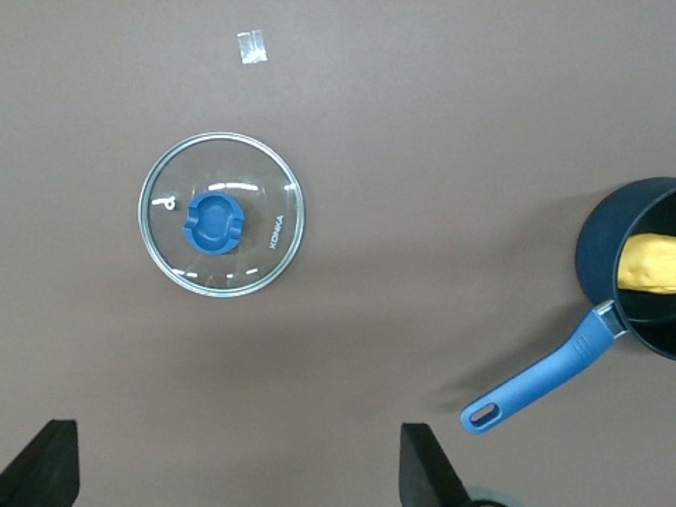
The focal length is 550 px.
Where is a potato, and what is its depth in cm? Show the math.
Position in the image: (664, 265)
Opposite edges: (659, 293), (666, 235)
Apparent size = √((666 − 659)² + (293 − 235)²) = 58 px
Real size ≈ 5.5 cm
Depth = focal length × real size ÷ apparent size = 550 × 5.5 ÷ 58 = 52.2 cm
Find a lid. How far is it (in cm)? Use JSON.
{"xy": [220, 231], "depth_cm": 52.0}
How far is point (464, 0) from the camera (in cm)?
52.3
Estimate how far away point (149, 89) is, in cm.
54.9
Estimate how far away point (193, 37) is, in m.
0.539
